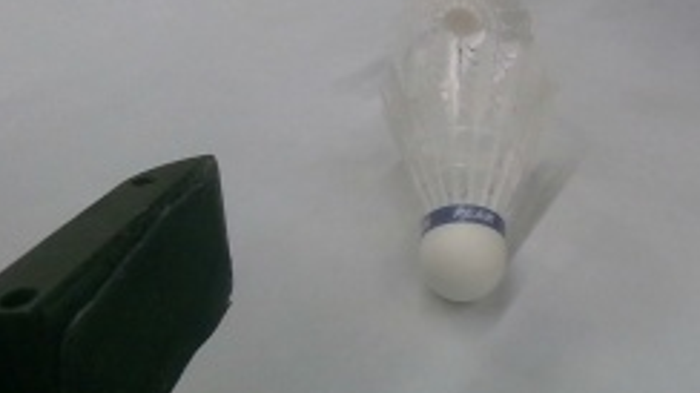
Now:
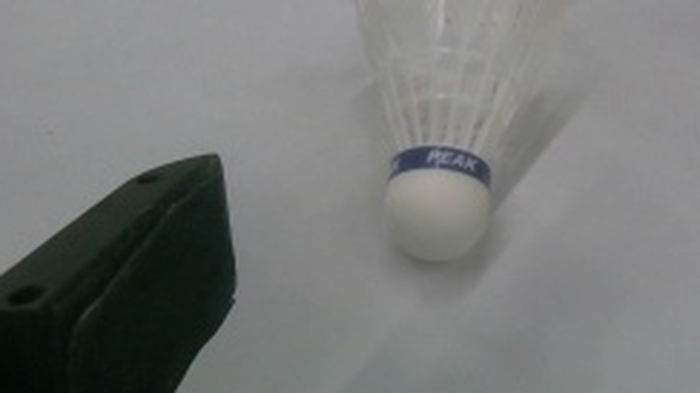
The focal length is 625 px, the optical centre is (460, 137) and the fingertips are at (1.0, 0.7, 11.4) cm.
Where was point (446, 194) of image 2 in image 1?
[471, 242]
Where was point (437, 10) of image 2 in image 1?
[452, 97]
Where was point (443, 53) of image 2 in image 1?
[460, 130]
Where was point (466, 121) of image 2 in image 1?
[482, 185]
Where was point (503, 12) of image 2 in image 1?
[505, 97]
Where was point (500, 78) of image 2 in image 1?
[507, 149]
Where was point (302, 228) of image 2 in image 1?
[347, 282]
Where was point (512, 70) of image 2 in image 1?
[516, 142]
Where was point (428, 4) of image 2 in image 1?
[445, 93]
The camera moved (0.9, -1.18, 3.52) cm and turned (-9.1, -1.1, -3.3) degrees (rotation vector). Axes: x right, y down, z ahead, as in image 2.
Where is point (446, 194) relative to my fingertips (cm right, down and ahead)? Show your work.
Match in image 1: (471, 242)
Lens distortion: small
Without the rotation = (471, 242) rotated by (9.1, 1.1, 3.3) degrees = (480, 143)
Shift in y = 143 - 194 = -51 px
Pixels from centre = 143 - 137 = 6 px
Depth = (focal length * move down - pixels from centre * move ahead) / shift = (625 * (-1.18) - 6 * 3.52) / (-51) = (-737.5 - 21.12) / (-51) = -758.62 / (-51) = 14.9 cm
Right of the camera = (x - centre x) * depth / focal length = (446 - 460) * 14.9 / 625 = -0.3 cm
Down from the camera = (y - centre y) * depth / focal length = (194 - 137) * 14.9 / 625 = 1.4 cm
From the fingertips = (right, down, depth) - fingertips = (-0.3, 1.4, 14.9) - (1.0, 0.7, 11.4) = (-1.3, 0.7, 3.5) cm
Between the fingers? no
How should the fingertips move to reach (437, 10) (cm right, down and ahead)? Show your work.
Match in image 1: (452, 97)
Lens distortion: small
Without the rotation = (452, 97) rotated by (9.1, 1.1, 3.3) degrees = (469, -5)
Shift in x = 469 - 437 = 32 px
Pixels from centre = 469 - 460 = 9 px
Depth = (focal length * move right - pixels from centre * move ahead) / shift = (625 * 0.9 - 9 * 3.52) / 32 = (562.5 - 31.68) / 32 = 530.82 / 32 = 16.6 cm
Right of the camera = (x - centre x) * depth / focal length = (437 - 460) * 16.6 / 625 = -0.6 cm
Down from the camera = (y - centre y) * depth / focal length = (10 - 137) * 16.6 / 625 = -3.4 cm
From the fingertips = (right, down, depth) - fingertips = (-0.6, -3.4, 16.6) - (1.0, 0.7, 11.4) = (-1.6, -4.1, 5.2) cm
Between the fingers? no
